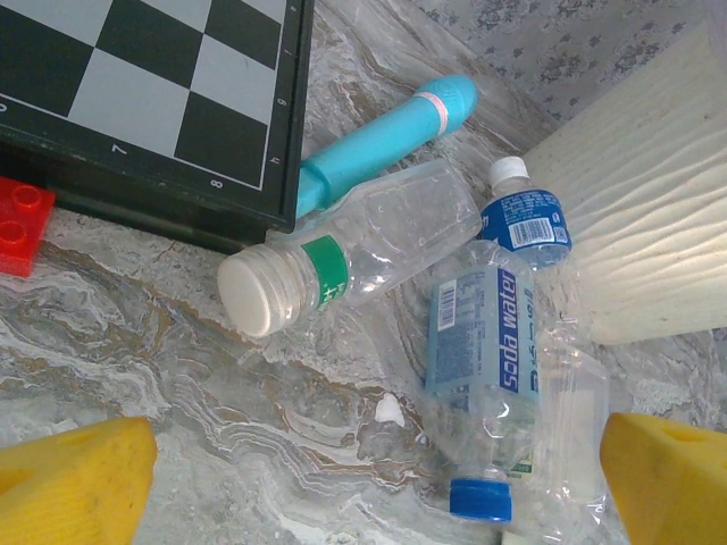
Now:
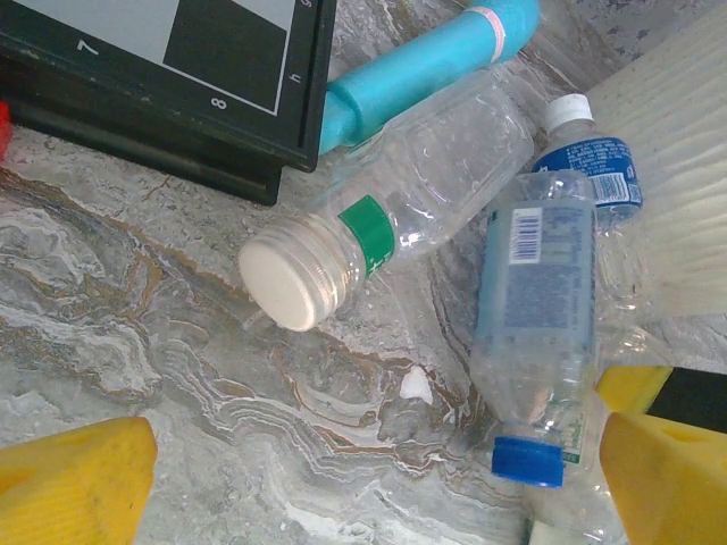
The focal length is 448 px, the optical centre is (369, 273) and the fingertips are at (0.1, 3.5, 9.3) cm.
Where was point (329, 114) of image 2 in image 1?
[303, 186]
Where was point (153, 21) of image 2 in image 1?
[167, 126]
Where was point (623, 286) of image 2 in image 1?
[556, 314]
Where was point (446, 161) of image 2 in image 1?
[398, 219]
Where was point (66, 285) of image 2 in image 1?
[94, 332]
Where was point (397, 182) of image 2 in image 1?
[355, 230]
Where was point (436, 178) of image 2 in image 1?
[388, 230]
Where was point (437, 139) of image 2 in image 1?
[390, 200]
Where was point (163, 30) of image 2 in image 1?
[173, 132]
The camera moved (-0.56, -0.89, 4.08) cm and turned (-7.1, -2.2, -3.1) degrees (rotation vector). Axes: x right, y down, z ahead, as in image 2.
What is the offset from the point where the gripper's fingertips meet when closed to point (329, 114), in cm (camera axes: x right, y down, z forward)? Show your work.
Same point in image 1: (303, 186)
Lens distortion: small
Without the rotation = (303, 186) rotated by (7.1, 2.2, 3.1) degrees = (325, 124)
Parallax in y = 124 − 114 = 10 px
Pixels from centre = 124 − 273 = -149 px
Depth = (focal length × move down − pixels from centre × move ahead) / parallax = (448 × (-0.89) − (-149) × 4.08) / 10 = (-398.72 − (-607.92)) / 10 = 209.2 / 10 = 20.9 cm
Right of the camera = (x − centre x) × depth / focal length = (329 − 369) × 20.9 / 448 = -1.9 cm
Down from the camera = (y − centre y) × depth / focal length = (114 − 273) × 20.9 / 448 = -7.4 cm
Offset = (right, down, depth) − fingertips = (-1.9, -7.4, 20.9) − (0.1, 3.5, 9.3) = (-2.0, -10.9, 11.6) cm
Would the fingertips close on that exact spot? no
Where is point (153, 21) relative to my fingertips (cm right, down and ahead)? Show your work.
Same point in image 1: (167, 126)
Lens distortion: small
Without the rotation = (167, 126) rotated by (7.1, 2.2, 3.1) degrees = (188, 54)
Parallax in x = 188 − 153 = 35 px
Pixels from centre = 188 − 369 = -181 px
Depth = (focal length × move right − pixels from centre × move ahead) / parallax = (448 × (-0.56) − (-181) × 4.08) / 35 = (-250.88 − (-738.48)) / 35 = 487.6 / 35 = 13.9 cm
Right of the camera ≈ -6.8 cm
Down from the camera ≈ -8.0 cm
Offset = (right, down, depth) − fingertips = (-6.8, -8.0, 13.9) − (0.1, 3.5, 9.3) = (-6.9, -11.5, 4.6) cm
Would the fingertips close on that exact spot? no
